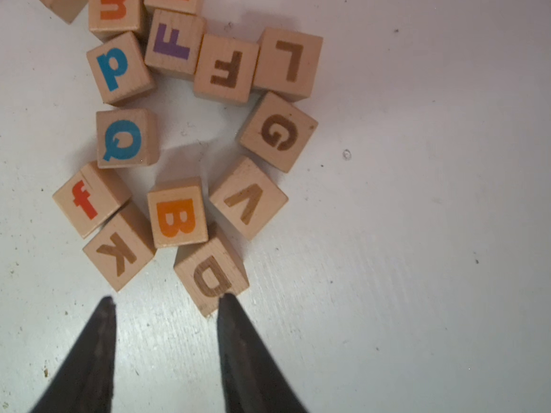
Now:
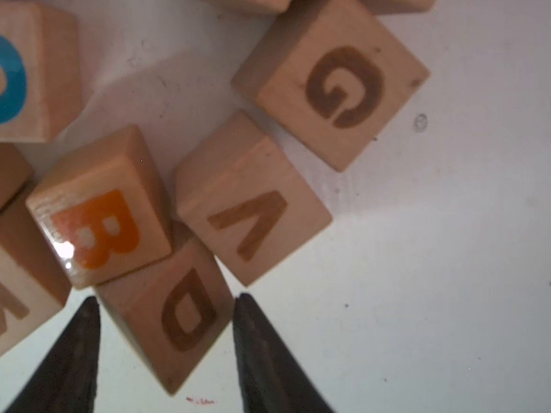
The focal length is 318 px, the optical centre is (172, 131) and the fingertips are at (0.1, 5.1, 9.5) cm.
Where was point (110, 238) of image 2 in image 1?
[181, 222]
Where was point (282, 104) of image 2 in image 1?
[252, 142]
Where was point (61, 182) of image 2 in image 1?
[162, 189]
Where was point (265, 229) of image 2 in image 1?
[253, 205]
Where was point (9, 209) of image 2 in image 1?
[128, 204]
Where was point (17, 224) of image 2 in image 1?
[132, 211]
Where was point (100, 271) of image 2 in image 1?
[172, 240]
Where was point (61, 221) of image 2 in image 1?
[160, 207]
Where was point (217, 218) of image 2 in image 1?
[228, 200]
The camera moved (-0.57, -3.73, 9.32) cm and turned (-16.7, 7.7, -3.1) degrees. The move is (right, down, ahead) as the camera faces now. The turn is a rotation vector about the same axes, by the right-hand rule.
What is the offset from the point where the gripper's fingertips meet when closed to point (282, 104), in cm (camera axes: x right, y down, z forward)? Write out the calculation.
Match in image 1: (252, 142)
Lens distortion: small
Corrected for the turn = (252, 142) rotated by (16.7, -7.7, 3.1) degrees = (211, 52)
Disparity in x = 211 - 282 = -71 px
Pixels from centre = 211 - 172 = 39 px
Depth = (focal length * move right - pixels from centre * move ahead) / disparity = (318 * (-0.57) - 39 * 9.32) / (-71) = (-181.26 - 363.48) / (-71) = -544.74 / (-71) = 7.7 cm
Right of the camera = (x - centre x) * depth / focal length = (282 - 172) * 7.7 / 318 = 2.7 cm
Down from the camera = (y - centre y) * depth / focal length = (104 - 131) * 7.7 / 318 = -0.7 cm
Offset = (right, down, depth) - fingertips = (2.7, -0.7, 7.7) - (0.1, 5.1, 9.5) = (2.6, -5.8, -1.8) cm
Between the fingers? no
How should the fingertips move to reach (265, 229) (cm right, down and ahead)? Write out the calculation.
Match in image 1: (253, 205)
Lens distortion: small
Corrected for the turn = (253, 205) rotated by (16.7, -7.7, 3.1) degrees = (206, 113)
Disparity in y = 113 - 229 = -116 px
Pixels from centre = 113 - 131 = -18 px
Depth = (focal length * move down - pixels from centre * move ahead) / disparity = (318 * (-3.73) - (-18) * 9.32) / (-116) = (-1186.14 - (-167.76)) / (-116) = -1018.38 / (-116) = 8.8 cm
Right of the camera ≈ 2.6 cm
Down from the camera ≈ 2.5 cm
Offset = (right, down, depth) - fingertips = (2.6, 2.5, 8.8) - (0.1, 5.1, 9.5) = (2.5, -2.6, -0.7) cm
Between the fingers? no
